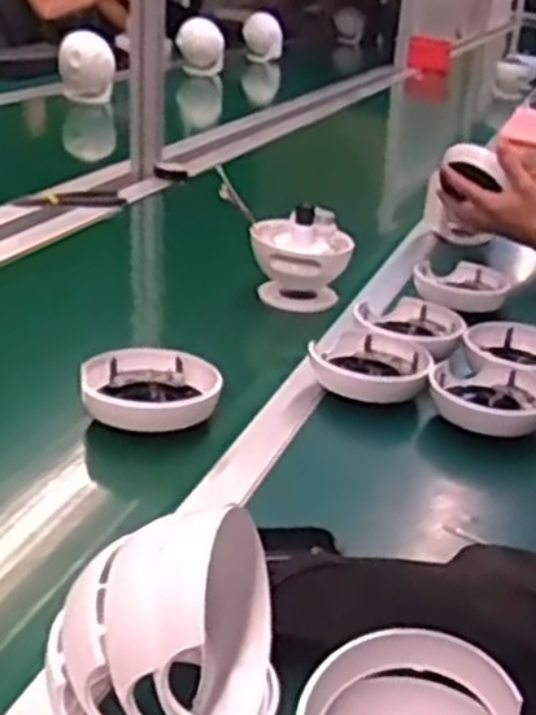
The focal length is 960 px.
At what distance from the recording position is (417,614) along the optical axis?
51.6 centimetres

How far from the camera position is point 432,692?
51.2cm

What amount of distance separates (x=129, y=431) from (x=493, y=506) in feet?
1.020

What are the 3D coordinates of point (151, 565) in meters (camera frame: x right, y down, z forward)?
(-0.055, 0.100, 0.462)

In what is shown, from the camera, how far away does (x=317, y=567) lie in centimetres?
53.4

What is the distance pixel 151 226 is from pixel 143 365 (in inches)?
35.50

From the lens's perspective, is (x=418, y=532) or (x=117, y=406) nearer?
(x=418, y=532)

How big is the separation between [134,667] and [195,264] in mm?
1363

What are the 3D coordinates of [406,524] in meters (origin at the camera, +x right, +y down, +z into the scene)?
(0.110, 0.133, 0.746)

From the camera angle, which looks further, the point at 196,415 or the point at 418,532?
the point at 196,415

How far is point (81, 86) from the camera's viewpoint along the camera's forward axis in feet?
7.492

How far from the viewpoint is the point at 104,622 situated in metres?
0.453

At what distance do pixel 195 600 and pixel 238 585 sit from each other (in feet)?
0.291

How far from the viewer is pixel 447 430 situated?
2.895 ft

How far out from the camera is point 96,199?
1.457 metres

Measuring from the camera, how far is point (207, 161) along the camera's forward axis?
2155 mm

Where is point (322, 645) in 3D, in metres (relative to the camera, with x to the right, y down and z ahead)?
(0.030, 0.163, 0.530)

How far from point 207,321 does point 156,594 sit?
4.440ft

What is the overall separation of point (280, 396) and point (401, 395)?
0.113m

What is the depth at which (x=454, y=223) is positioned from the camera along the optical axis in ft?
4.750
